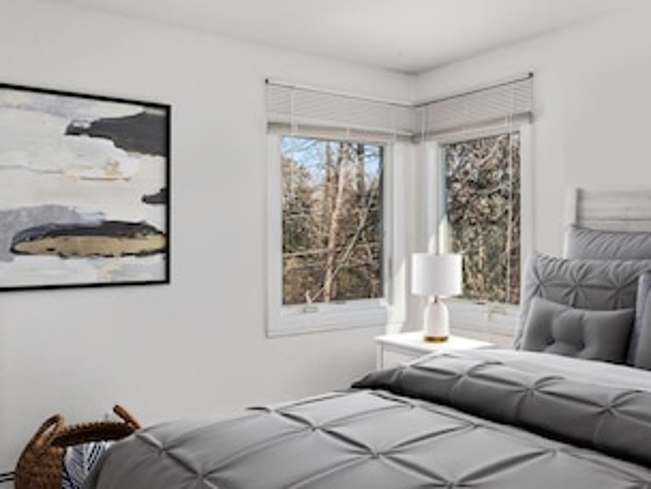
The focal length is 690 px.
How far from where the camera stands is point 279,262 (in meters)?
4.10

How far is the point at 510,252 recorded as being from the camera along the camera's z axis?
3.87m

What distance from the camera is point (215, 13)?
3.54 metres

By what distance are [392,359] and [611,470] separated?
2.59m

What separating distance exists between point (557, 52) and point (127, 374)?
2724mm

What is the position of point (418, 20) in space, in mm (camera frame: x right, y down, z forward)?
(476, -1123, 3432)

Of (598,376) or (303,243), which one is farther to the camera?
(303,243)

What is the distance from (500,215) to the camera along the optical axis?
3.96 metres

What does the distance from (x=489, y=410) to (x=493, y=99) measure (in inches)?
96.5

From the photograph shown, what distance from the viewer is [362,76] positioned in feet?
14.3

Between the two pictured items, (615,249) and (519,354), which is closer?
(519,354)

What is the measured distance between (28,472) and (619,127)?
9.81 ft

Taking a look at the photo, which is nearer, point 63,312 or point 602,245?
point 602,245

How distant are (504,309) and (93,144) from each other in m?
2.30

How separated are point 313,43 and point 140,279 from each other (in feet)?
5.19

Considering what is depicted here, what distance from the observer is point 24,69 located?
3.39 meters

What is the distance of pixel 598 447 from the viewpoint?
1.52 meters

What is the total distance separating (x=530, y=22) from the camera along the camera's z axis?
336 cm

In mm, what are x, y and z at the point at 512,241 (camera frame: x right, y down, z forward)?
(1082, -19, 3848)

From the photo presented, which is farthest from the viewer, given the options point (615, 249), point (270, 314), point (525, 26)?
point (270, 314)

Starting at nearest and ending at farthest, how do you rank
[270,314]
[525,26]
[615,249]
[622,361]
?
[622,361], [615,249], [525,26], [270,314]

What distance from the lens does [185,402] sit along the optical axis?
3.80 meters

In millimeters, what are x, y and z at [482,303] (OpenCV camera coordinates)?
(955, 356, 4064)
